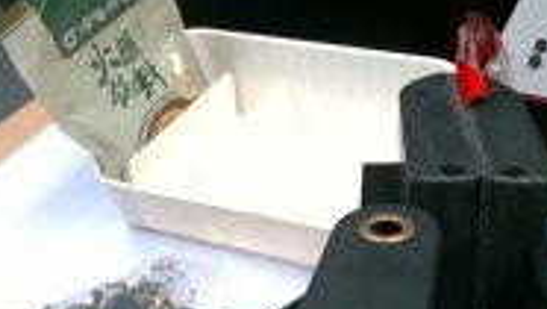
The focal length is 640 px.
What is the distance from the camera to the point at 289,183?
501 millimetres

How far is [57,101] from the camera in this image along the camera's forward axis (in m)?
0.429

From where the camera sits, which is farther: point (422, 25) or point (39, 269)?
point (422, 25)

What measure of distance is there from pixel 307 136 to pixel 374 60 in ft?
0.319

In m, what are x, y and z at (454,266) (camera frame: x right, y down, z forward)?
(0.025, 0.016, 0.087)

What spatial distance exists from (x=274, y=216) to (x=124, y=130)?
0.445ft

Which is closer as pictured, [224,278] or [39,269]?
[224,278]

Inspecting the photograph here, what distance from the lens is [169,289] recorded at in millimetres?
409

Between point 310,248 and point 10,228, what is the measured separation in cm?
23.6

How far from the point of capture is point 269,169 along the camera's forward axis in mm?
509

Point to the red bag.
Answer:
[474, 72]

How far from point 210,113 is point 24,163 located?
0.175m

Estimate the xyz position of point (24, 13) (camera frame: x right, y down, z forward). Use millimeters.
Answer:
(-142, -83, 413)

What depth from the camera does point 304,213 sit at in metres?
0.470

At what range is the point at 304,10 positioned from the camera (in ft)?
3.451

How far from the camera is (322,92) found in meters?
0.496

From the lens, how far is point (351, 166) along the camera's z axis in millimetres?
504
